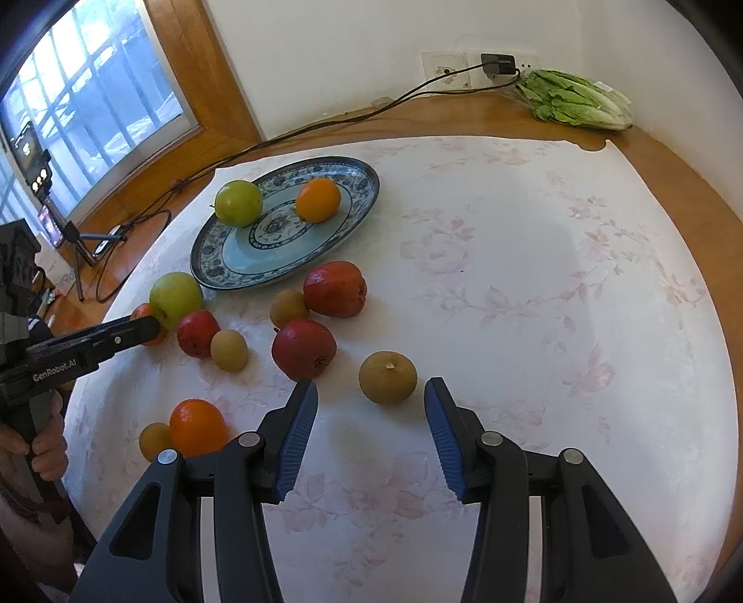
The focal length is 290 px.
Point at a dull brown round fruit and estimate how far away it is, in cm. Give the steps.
Pixel: (388, 377)
Endpoints: (359, 378), (417, 378)
Size in the image = 417 - 359 = 58 px
Physical size ~ 2.5 cm
Distance from the camera = focal length * physical size / size in the image = 290 * 2.5 / 58 = 12.5 cm
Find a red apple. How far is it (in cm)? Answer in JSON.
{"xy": [197, 327], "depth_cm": 15.4}
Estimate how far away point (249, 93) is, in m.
0.365
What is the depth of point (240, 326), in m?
0.178
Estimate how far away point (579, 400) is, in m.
0.106
